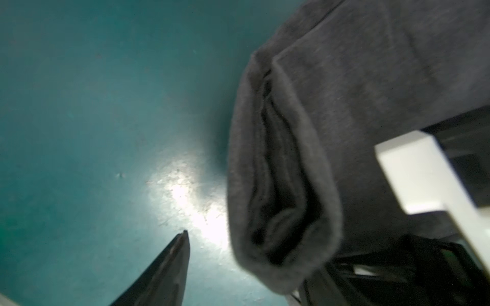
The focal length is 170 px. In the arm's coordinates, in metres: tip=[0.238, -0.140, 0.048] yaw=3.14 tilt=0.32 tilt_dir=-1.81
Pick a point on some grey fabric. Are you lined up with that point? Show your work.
Grey fabric: at (366, 69)
Where the gripper would land: (239, 209)
Error right in the image ≈ 0.085 m
Error up in the image ≈ 0.096 m
Image right, in the arm's axes = (cos(yaw), sin(yaw)) = (cos(3.14), sin(3.14)) = (-1.000, 0.002)
Image up, in the arm's axes = (-sin(yaw), cos(yaw)) = (-0.002, -1.000)
Move = error right × image right + error up × image up = 0.085 × (-1.000, 0.002) + 0.096 × (-0.002, -1.000) = (-0.085, -0.096) m
Target = tip + move = (0.238, -0.140) + (-0.085, -0.096) = (0.153, -0.236) m
Length of the move = √((-0.085)² + (-0.096)²) = 0.128 m
Lined up (within 0.02 m)? 0.128 ≥ 0.02, so no
